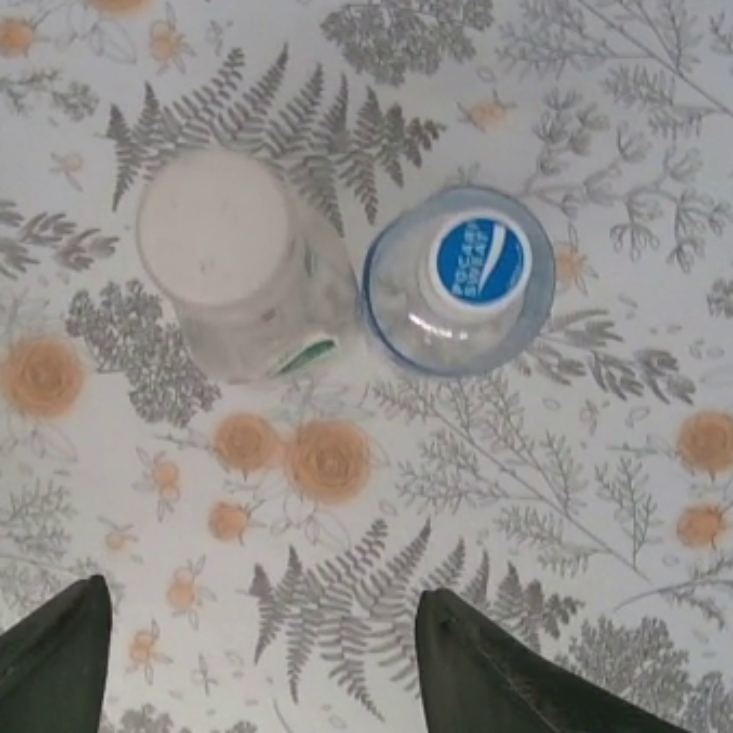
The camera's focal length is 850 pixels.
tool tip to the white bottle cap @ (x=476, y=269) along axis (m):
0.123
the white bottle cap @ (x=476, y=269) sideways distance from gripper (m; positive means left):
-0.059
